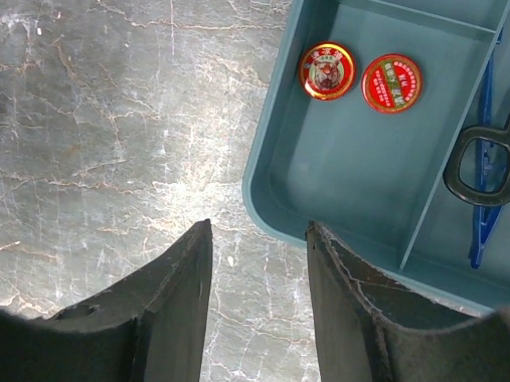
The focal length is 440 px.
What's the along-axis gap between the gripper tips and the teal compartment tray seen at (346, 161), in millimeters? A rough figure will do. Don't use digits.
Answer:
Fifty-eight millimetres.
The teal compartment tray seen at (346, 161), left or right of the fingertips, and how much, in millimeters? A rough figure will do. Don't use digits.
Answer:
Forty-two millimetres to the right.
